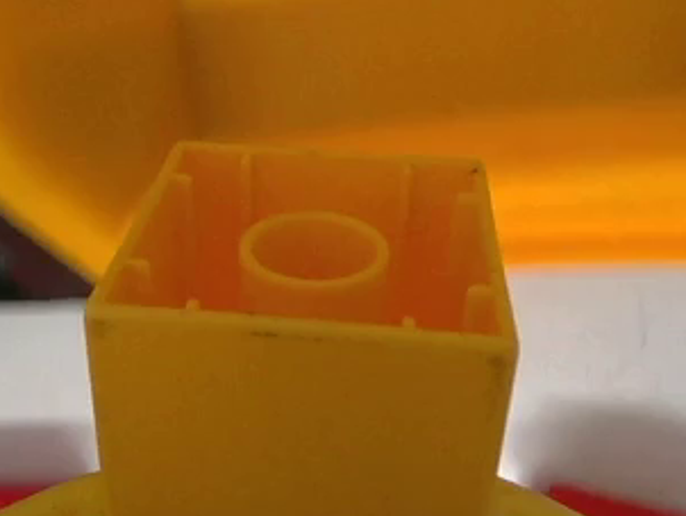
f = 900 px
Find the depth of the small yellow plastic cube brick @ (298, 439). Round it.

Approximately 3 inches.

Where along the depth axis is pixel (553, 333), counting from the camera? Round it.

Approximately 7 inches.

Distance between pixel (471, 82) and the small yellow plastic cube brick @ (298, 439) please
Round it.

Approximately 4 inches.

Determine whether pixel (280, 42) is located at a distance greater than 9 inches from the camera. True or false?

False.

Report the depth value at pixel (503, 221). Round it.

Approximately 6 inches.

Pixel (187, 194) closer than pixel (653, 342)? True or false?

True.

